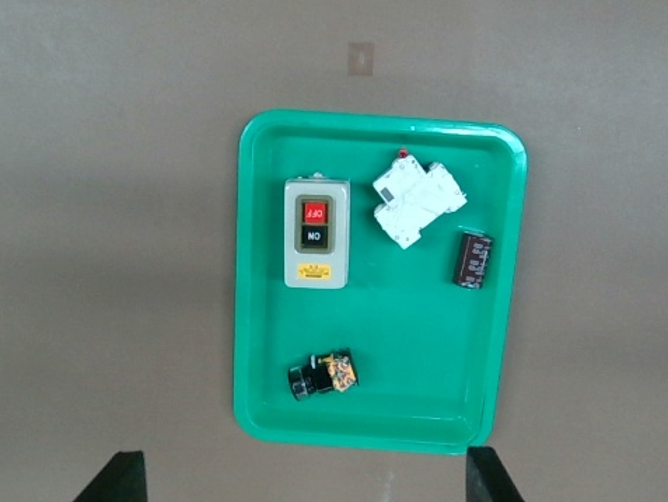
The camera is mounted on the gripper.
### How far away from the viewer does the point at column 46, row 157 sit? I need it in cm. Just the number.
52.8

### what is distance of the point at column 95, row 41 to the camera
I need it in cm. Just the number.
50.3

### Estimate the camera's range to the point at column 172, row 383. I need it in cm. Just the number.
57.2

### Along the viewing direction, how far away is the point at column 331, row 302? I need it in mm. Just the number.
543

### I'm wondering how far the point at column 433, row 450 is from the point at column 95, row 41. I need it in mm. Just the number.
511

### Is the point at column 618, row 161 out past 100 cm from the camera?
nope

